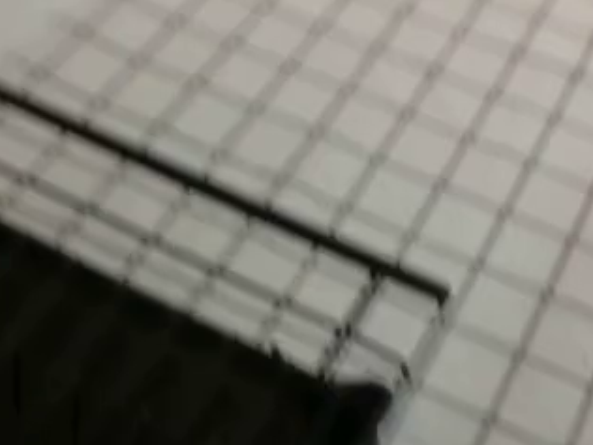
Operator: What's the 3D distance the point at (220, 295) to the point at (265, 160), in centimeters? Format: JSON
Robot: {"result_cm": 8.8}
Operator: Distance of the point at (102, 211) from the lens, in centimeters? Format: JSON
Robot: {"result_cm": 52.1}
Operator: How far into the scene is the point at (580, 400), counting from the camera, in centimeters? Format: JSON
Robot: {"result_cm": 49.3}
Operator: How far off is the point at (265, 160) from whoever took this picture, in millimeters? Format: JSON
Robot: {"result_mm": 561}
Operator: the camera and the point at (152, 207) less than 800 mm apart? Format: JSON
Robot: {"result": true}
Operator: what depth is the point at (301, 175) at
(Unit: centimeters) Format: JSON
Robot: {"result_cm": 55.8}
